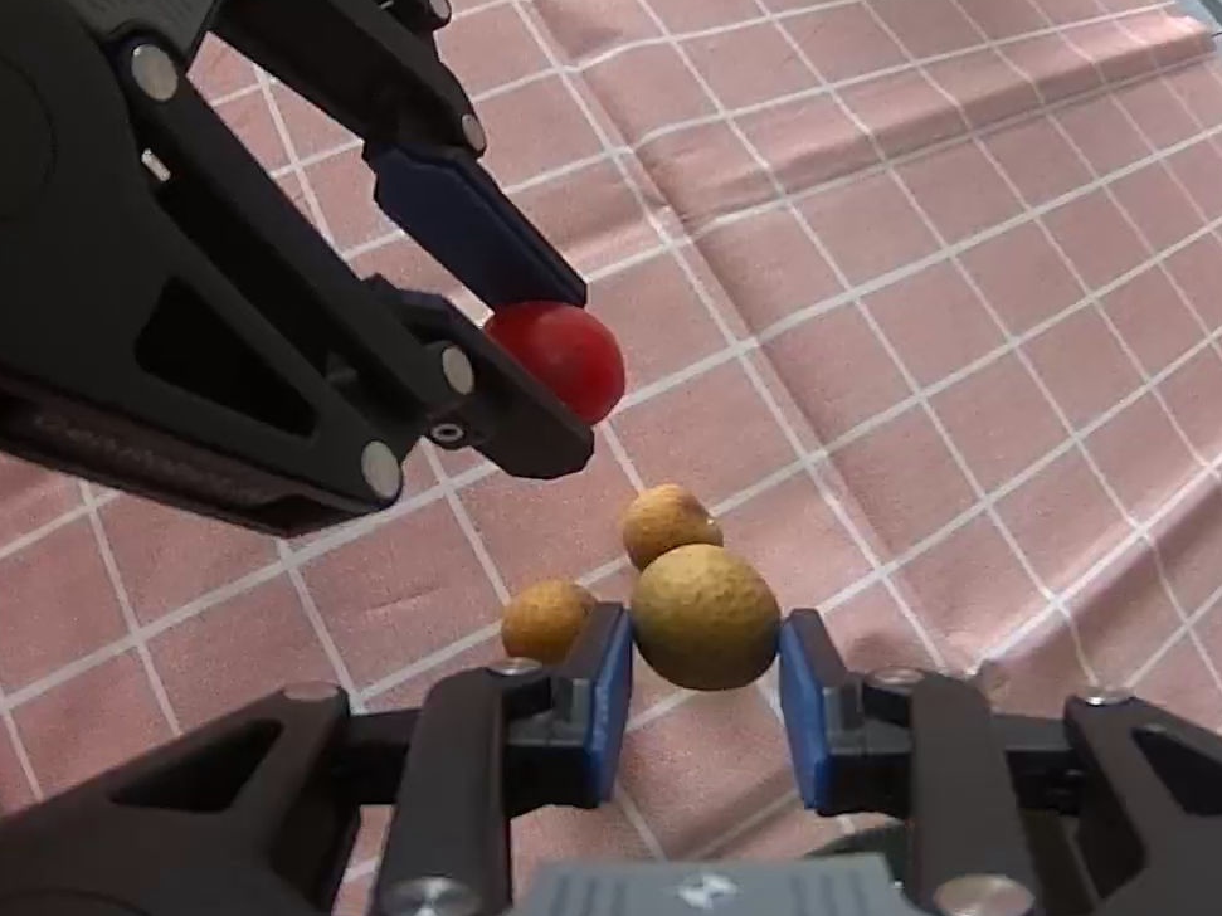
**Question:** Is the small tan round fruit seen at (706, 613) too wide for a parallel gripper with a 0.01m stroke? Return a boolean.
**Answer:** True

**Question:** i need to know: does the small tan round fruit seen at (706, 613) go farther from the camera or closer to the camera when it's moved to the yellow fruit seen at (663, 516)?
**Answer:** Farther

